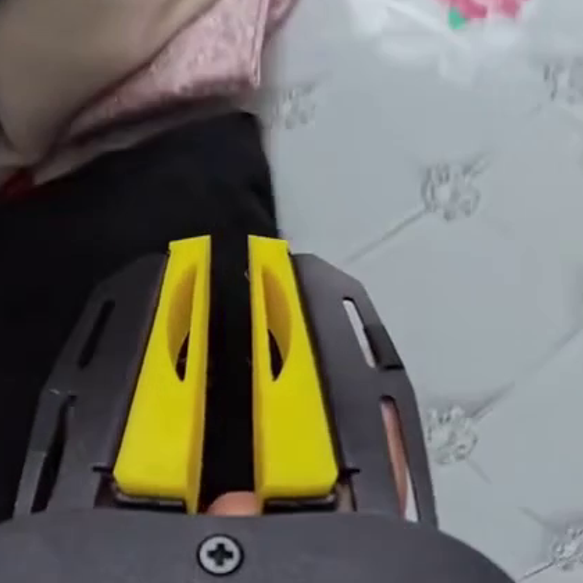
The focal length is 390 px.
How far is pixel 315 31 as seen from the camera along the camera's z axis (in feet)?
1.049

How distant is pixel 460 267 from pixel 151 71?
30.9 centimetres

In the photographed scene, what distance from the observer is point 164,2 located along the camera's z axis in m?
0.278

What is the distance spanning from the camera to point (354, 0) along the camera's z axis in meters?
0.313

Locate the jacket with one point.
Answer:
(65,296)

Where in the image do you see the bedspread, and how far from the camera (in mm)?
[482, 240], 271 mm

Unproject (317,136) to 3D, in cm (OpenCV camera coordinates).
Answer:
(2.4, -12.7, 31.1)

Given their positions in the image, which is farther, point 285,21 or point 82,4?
point 285,21

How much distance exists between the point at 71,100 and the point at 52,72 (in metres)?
0.040

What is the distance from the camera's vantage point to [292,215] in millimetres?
310

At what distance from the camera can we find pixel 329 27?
1.040 ft

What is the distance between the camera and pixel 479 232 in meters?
0.272

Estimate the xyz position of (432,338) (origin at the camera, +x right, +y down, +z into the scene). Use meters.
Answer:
(0.101, 0.034, 0.274)

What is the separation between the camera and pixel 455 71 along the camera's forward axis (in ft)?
0.931

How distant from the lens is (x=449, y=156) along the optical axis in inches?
11.08

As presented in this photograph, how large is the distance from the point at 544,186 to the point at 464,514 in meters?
0.241

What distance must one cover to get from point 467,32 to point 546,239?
7.39 inches

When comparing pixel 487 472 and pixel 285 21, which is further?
pixel 285 21
